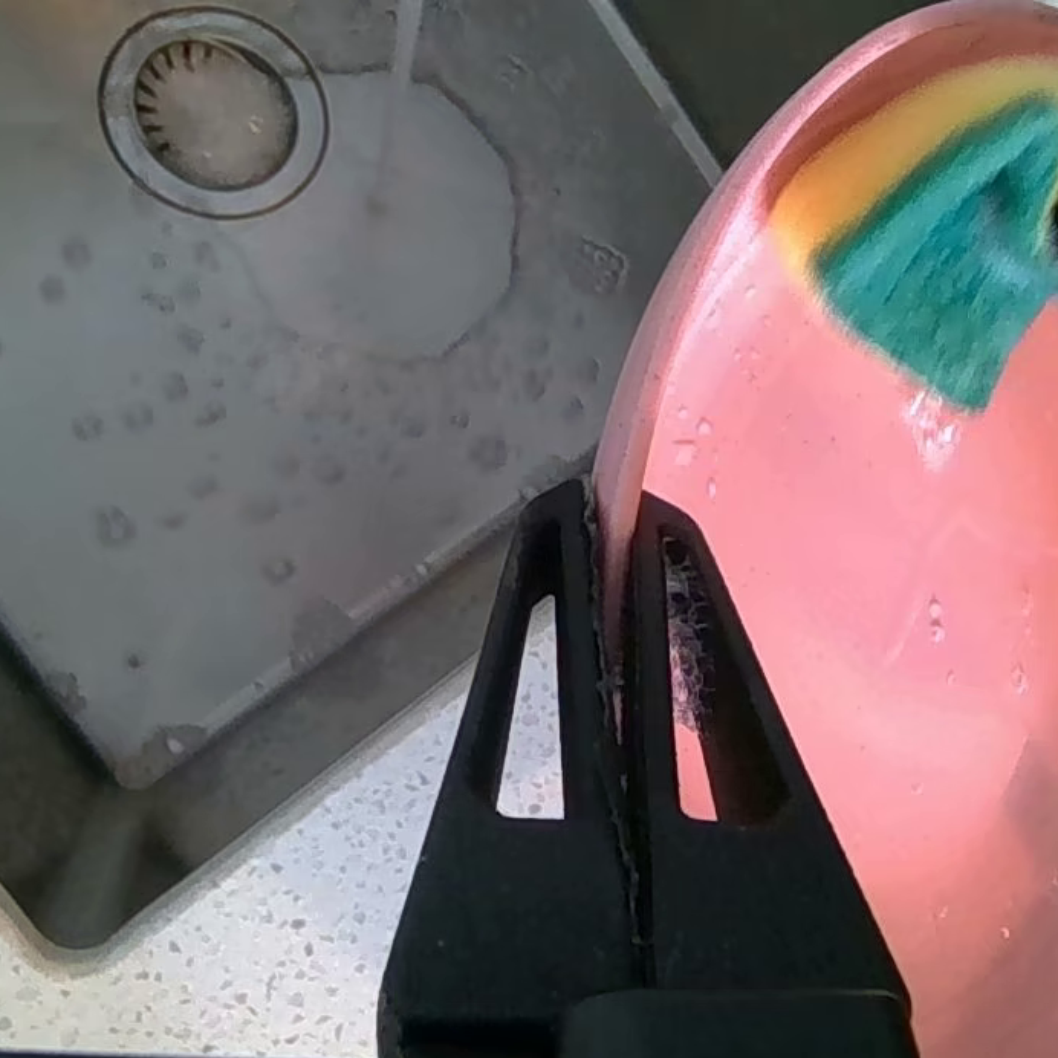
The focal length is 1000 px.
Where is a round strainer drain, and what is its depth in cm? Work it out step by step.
Pixel: (213, 97)
Edges: (101, 113), (326, 113)
Apparent size = 326 - 101 = 225 px
Actual size ≈ 11.3 cm
Depth = focal length × actual size / apparent size = 1000 × 11.3 / 225 = 50.2 cm
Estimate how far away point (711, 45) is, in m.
0.562
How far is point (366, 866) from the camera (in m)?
0.306
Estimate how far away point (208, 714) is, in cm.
48.4
